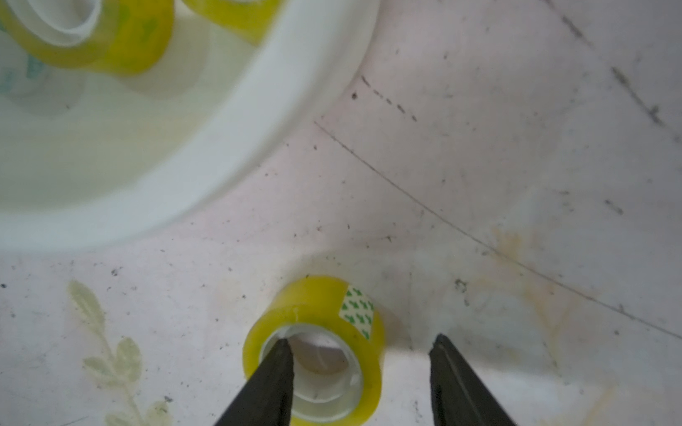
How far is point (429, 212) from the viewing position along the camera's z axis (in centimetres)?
9.2

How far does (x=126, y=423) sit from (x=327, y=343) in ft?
0.40

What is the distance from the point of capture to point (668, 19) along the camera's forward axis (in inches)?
2.56

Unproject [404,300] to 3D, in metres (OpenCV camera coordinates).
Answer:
(0.024, 0.029, 0.102)

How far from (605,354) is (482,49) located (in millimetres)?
103

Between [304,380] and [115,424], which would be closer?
[304,380]

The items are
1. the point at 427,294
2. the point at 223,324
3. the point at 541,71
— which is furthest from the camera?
the point at 223,324

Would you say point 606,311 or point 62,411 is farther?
point 62,411

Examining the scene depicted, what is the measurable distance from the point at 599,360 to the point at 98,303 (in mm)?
202

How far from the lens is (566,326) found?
0.302 feet

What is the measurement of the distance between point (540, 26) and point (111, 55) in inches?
4.90

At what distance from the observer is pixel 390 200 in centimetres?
9.4

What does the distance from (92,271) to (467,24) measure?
0.565 feet

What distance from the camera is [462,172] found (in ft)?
0.28

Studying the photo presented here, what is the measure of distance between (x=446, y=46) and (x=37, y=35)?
0.398ft

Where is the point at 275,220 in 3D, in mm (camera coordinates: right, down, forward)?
(-24, 2, 105)

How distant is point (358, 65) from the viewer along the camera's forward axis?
85 mm

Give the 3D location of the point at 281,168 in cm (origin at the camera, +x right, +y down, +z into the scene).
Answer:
(-2.1, -1.5, 9.9)

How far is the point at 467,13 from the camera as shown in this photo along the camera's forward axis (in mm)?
75

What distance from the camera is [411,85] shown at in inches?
3.27

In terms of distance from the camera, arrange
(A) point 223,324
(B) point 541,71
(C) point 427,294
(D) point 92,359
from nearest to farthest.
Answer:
(B) point 541,71 < (C) point 427,294 < (A) point 223,324 < (D) point 92,359

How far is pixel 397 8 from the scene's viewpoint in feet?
0.26

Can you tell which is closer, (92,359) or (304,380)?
(304,380)
